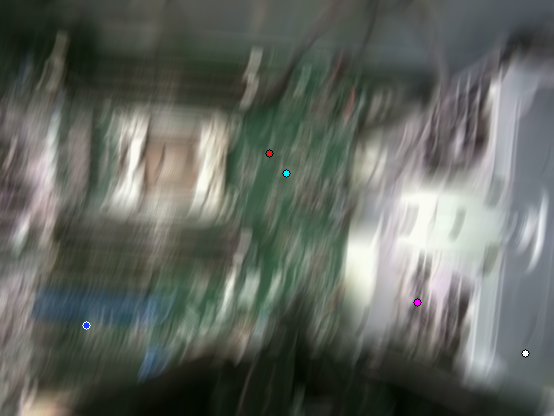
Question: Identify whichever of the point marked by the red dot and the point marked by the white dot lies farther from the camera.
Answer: the point marked by the red dot

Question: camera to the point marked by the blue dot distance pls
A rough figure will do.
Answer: 27 cm

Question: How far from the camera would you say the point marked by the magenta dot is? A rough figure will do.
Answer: 28 cm

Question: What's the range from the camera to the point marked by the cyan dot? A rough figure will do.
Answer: 27 cm

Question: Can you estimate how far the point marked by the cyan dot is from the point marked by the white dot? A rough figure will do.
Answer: 20 cm

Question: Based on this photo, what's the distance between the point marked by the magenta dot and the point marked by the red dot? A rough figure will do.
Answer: 17 cm

